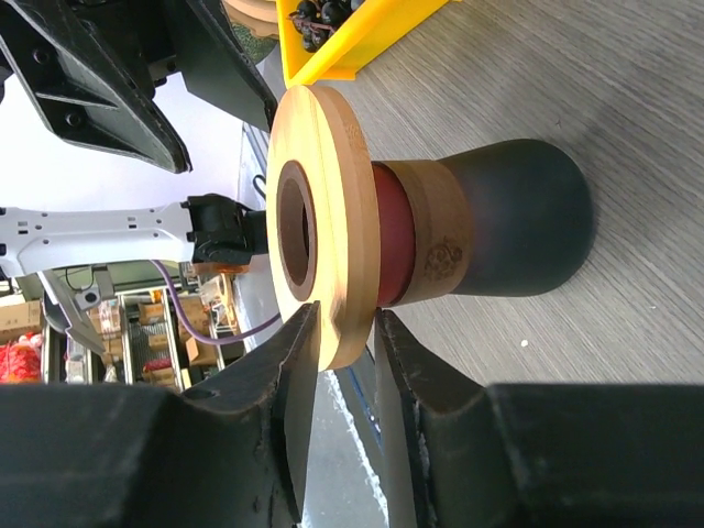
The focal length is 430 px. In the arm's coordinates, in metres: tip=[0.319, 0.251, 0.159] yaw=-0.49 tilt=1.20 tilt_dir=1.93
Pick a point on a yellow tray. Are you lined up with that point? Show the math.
Yellow tray: pixel (380, 22)
Going straight down, the gripper lands at: (345, 315)
Gap right in the picture ~ -0.136 m, ignoring height (the point only appears right of the landing spot because of the viewpoint)
Gap up in the picture ~ 0.144 m
Picture right, in the arm's axes = (cos(yaw), sin(yaw)) = (cos(-0.49), sin(-0.49)) = (0.882, -0.471)
Picture up, in the arm's axes = (-sin(yaw), cos(yaw)) = (0.471, 0.882)
Move = gap right * picture right + gap up * picture up = -0.136 * (0.882, -0.471) + 0.144 * (0.471, 0.882) = (-0.052, 0.191) m
Target = tip + move = (0.319, 0.251) + (-0.052, 0.191) = (0.267, 0.442) m
Length of the move = sqrt((-0.052)**2 + 0.191**2) = 0.198 m
Lined up (within 0.02 m)? 0.198 >= 0.02, so no
